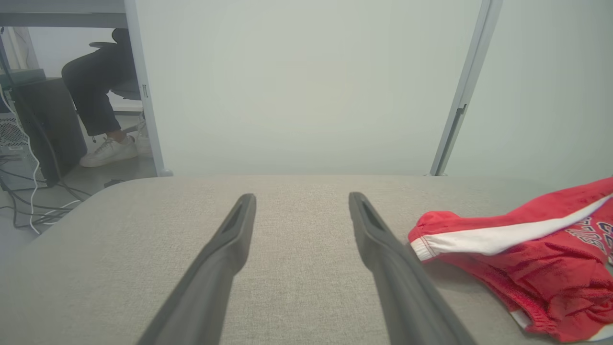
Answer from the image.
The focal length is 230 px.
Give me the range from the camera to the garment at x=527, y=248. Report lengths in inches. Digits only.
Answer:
8.8
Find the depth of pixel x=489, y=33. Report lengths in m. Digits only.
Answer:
0.708
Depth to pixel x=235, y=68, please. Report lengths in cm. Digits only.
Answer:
67.2
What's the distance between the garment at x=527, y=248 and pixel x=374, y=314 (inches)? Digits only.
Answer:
6.4
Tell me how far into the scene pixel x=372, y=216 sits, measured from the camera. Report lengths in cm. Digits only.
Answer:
9.1
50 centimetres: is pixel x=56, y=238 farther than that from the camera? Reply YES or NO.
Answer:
NO.
